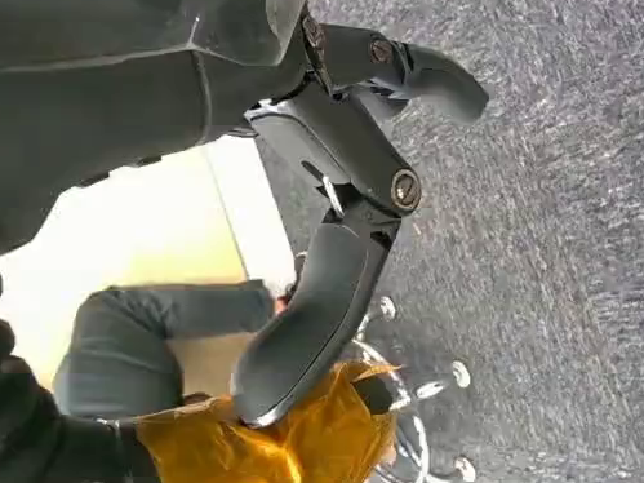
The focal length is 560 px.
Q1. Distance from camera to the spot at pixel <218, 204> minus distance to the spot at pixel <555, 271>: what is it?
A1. ~41.7 centimeters.

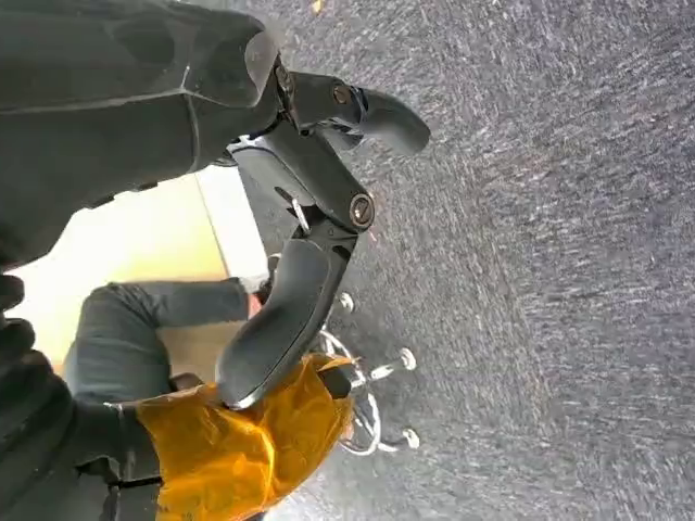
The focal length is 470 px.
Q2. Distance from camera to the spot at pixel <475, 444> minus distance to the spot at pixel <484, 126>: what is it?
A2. ~18.4 centimeters.

